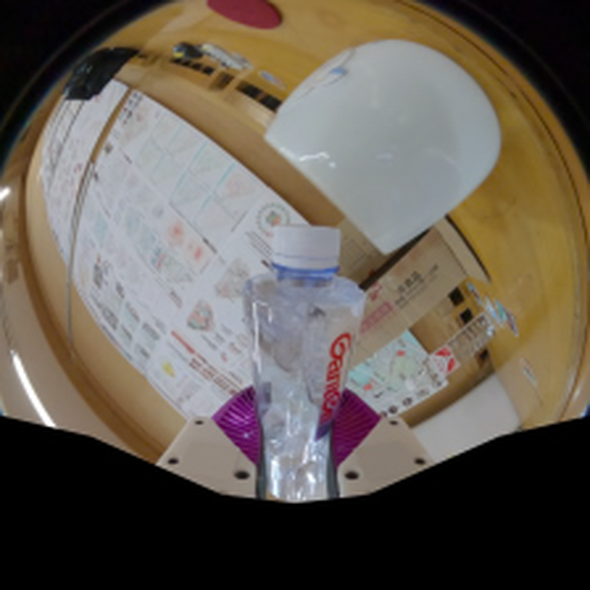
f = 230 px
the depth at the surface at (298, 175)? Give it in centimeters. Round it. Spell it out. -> fifty-two centimetres
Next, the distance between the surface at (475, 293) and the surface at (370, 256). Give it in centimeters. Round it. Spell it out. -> twenty-three centimetres
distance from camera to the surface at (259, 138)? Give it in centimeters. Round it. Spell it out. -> forty-nine centimetres
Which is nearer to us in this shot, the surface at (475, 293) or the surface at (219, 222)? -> the surface at (475, 293)
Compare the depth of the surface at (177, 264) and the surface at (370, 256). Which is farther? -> the surface at (177, 264)
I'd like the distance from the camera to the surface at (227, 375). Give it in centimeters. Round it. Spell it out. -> eighty-three centimetres
